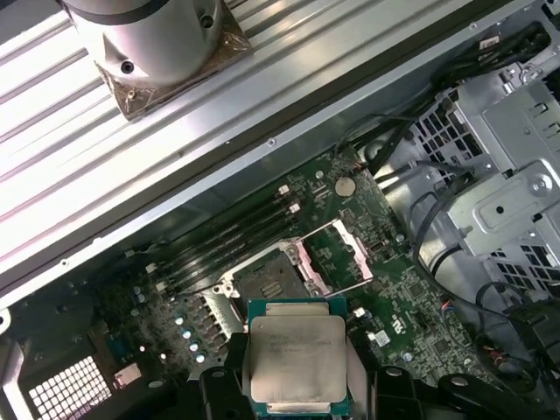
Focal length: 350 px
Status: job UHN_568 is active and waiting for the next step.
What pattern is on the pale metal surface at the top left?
It has long parallel grooves running diagonally.
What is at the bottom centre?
A computer processor chip
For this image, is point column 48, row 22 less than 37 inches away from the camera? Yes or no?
yes
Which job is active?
The active job is UHN_568.
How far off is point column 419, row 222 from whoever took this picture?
around 14.0 inches
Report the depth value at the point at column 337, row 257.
around 13.5 inches
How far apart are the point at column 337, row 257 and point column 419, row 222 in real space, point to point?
around 3.7 inches
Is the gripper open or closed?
Closed around an object
